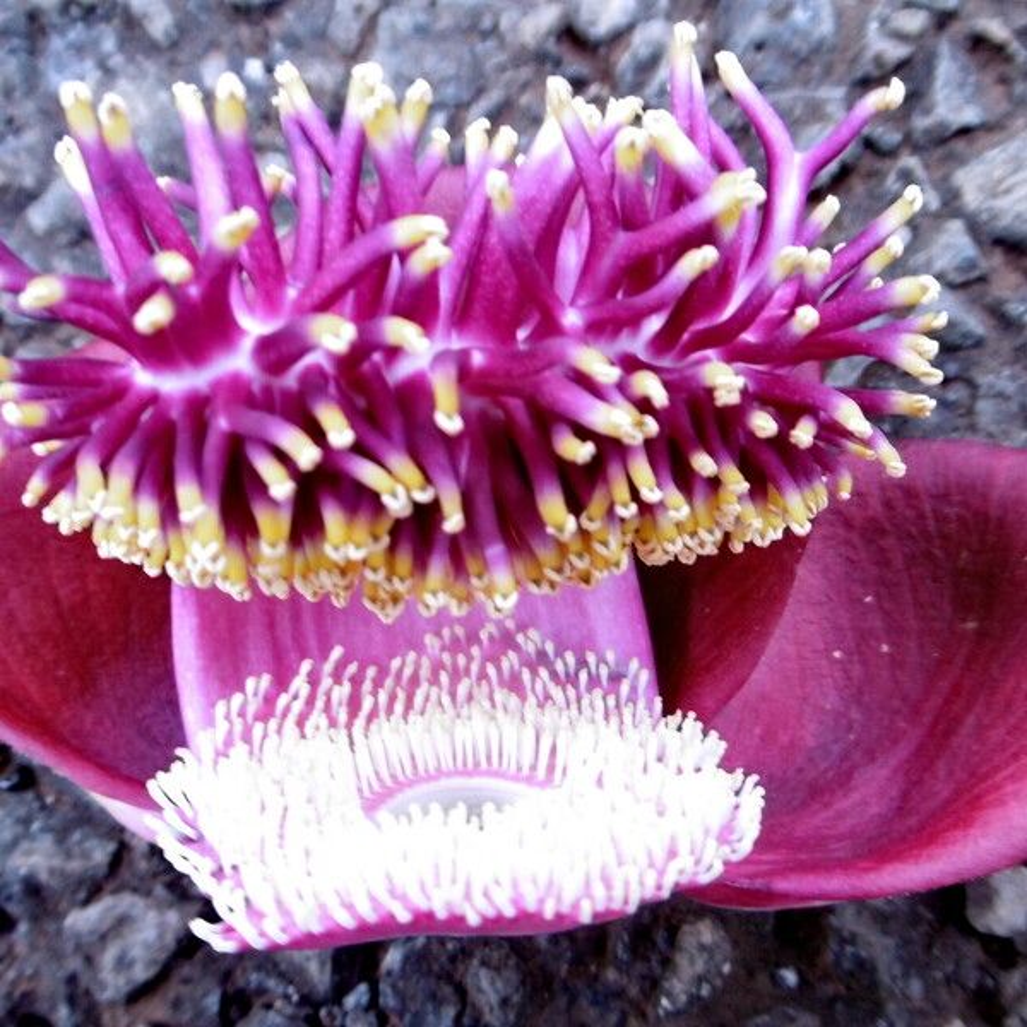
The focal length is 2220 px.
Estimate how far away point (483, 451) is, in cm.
10.7
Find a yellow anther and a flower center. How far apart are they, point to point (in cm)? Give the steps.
Yellow anther: at (447, 403), depth ≈ 10.3 cm
Flower center: at (447, 800), depth ≈ 12.0 cm
Difference in the image plane ≈ 2.1 cm
Depth difference = 12.0 − 10.3 = 1.7 cm
Distance = √(difference in the image plane² + depth difference²) = √(2.1² + 1.7²) = 2.7 cm
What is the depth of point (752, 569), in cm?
11.9
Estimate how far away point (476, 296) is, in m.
0.11
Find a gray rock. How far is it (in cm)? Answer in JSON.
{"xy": [124, 942], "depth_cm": 12.3}
